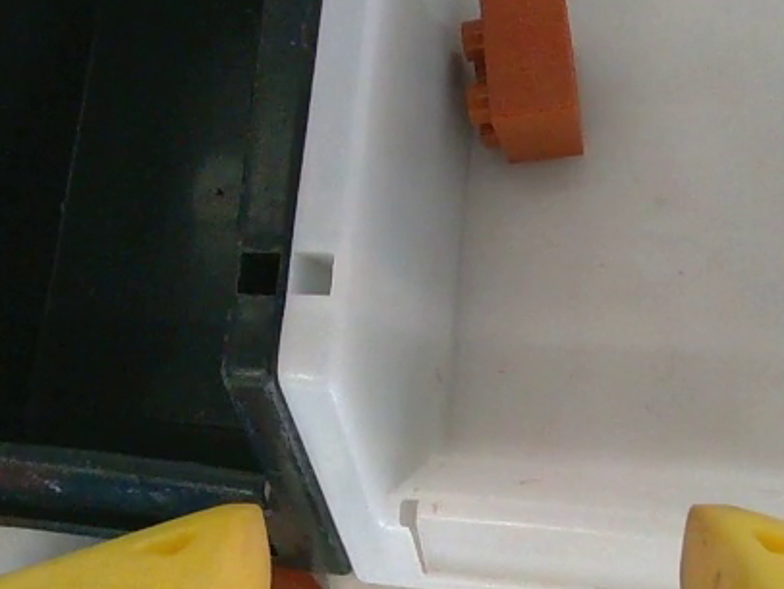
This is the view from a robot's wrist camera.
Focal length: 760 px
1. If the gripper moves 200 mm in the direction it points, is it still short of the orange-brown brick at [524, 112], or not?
no
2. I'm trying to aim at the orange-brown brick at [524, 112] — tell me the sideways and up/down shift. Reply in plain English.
Jog 11 mm to the right and 29 mm up.
